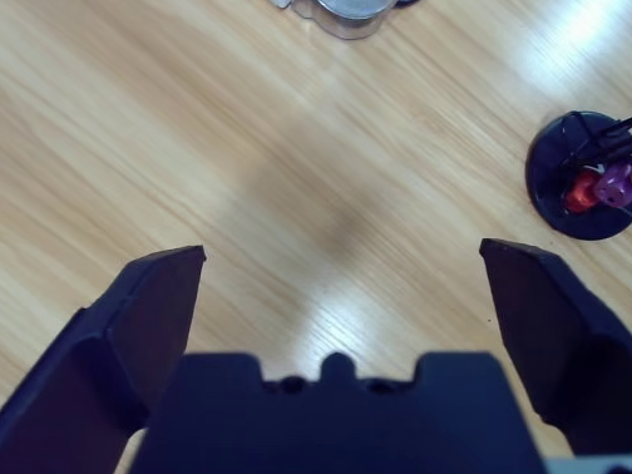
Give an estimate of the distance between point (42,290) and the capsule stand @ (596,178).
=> ~42.2 cm
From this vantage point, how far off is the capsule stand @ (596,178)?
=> ~27.0 cm
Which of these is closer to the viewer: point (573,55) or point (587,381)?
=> point (587,381)
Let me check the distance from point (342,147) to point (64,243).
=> ~22.5 cm
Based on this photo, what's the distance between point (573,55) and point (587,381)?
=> ~36.3 cm
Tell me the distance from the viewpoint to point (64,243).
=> ~28.9 cm
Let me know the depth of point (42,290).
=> ~28.4 cm
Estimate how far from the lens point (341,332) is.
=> ~29.3 cm
